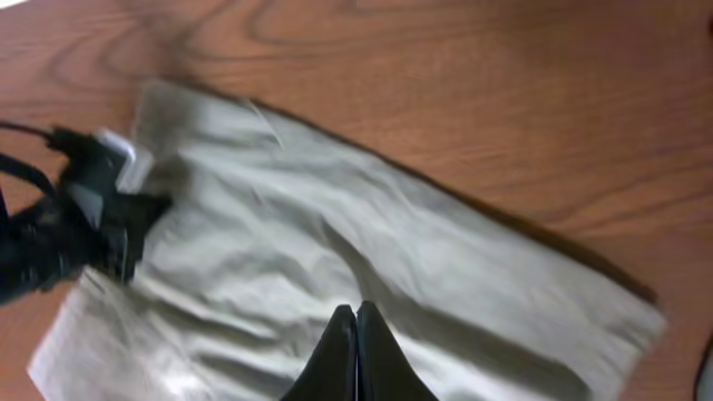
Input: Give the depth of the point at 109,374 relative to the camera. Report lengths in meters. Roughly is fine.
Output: 0.45 meters
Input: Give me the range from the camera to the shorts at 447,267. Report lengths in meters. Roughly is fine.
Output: 0.34 meters
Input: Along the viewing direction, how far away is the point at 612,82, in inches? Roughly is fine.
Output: 12 inches
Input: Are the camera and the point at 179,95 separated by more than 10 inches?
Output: yes
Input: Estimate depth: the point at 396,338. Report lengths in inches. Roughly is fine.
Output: 14 inches
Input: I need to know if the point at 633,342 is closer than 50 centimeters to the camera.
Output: yes
